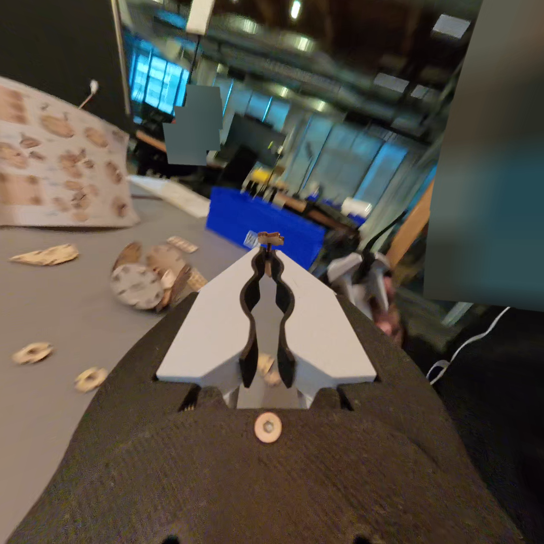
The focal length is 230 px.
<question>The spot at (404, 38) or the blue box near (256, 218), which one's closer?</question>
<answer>The blue box near (256, 218)</answer>
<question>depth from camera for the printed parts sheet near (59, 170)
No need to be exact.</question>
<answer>315 mm</answer>
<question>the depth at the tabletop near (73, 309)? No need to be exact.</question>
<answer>225 mm</answer>
